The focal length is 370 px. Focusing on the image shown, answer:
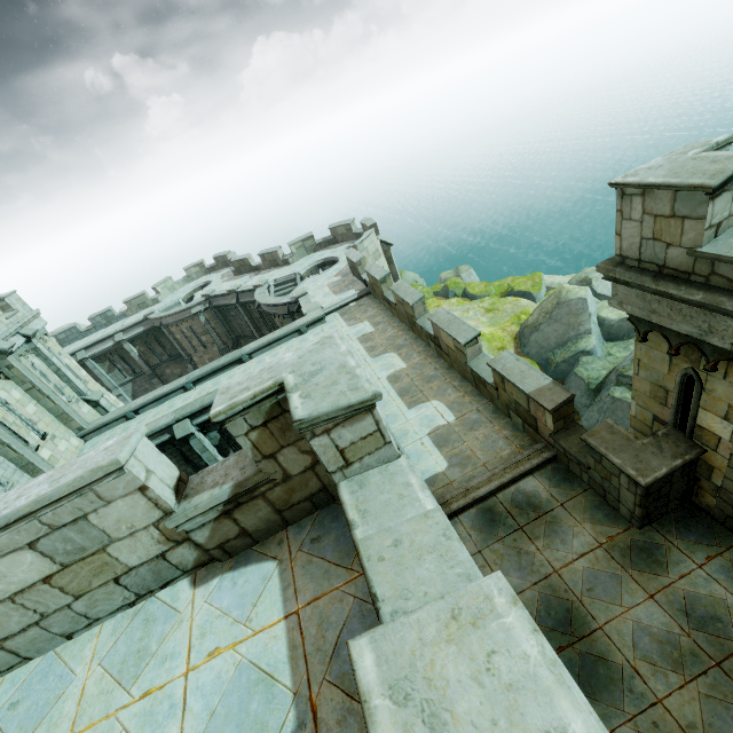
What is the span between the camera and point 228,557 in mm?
3867

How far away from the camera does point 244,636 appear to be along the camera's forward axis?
3191 mm

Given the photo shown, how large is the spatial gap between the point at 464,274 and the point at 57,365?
3841cm

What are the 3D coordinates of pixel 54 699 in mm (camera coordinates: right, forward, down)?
(-2854, 3352, 3043)

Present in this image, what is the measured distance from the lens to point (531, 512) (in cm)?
788

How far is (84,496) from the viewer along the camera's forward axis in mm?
3102

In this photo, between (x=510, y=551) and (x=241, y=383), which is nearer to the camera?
(x=241, y=383)

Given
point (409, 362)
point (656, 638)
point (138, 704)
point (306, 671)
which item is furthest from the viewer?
point (409, 362)

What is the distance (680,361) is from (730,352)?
2.91 feet

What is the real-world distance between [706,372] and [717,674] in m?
4.29

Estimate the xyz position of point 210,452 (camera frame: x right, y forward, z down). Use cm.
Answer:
(-738, 1730, 408)

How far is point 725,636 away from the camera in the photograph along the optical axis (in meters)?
5.47

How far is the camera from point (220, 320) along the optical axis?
108ft

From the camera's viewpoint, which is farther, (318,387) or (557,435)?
(557,435)

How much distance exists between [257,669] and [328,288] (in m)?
21.3

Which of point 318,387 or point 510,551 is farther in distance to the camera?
point 510,551

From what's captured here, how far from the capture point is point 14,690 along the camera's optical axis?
3566mm

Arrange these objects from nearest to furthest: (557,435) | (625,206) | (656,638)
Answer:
(625,206)
(656,638)
(557,435)

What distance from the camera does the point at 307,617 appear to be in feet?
10.3

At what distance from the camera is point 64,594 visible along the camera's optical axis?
3.50 m

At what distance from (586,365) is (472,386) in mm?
15535

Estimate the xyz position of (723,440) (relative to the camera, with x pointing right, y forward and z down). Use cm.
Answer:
(563, 579, 117)

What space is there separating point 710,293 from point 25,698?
8.55 meters
